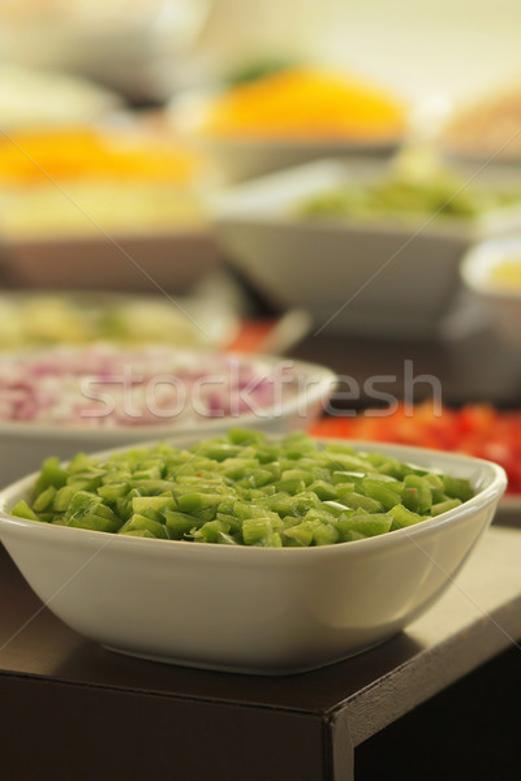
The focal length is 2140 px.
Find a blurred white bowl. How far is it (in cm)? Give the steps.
Position in the image: (263, 149)
Edge pixels: (175, 128), (388, 156)
Size in pixels = √((388 - 175)² + (156 - 128)²) = 215 px
Actual size ≈ 17.0 cm
Distance from the camera = focal length × actual size / size in pixels = 2140 × 17.0 / 215 = 169.2 cm
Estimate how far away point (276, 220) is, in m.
1.384
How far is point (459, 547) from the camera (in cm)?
88.0
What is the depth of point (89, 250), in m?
1.545
